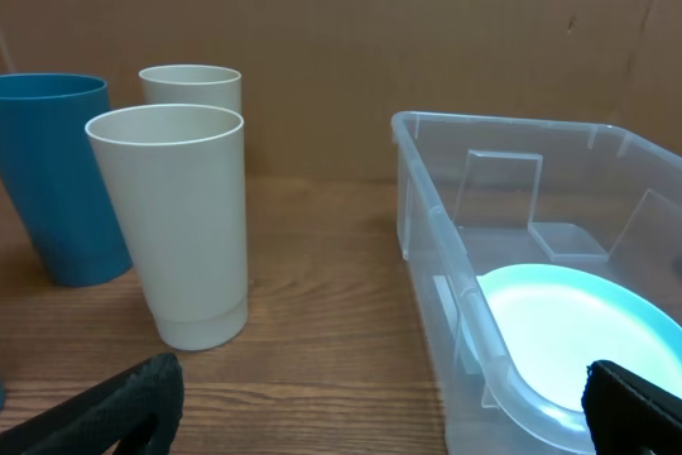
Q: Where's the white cup seen at (167, 145) relative to the claw, left or right? Reply in plain English.
A: I'm going with left.
Q: Give me the depth of the white cup seen at (167, 145). Use centimetres. Reply in plain English.
A: Maybe 22.3 centimeters.
Q: Would you say the separate blue cup seen at (38, 106) is less than 26 centimeters from the gripper's fingertips? (yes/no)
A: no
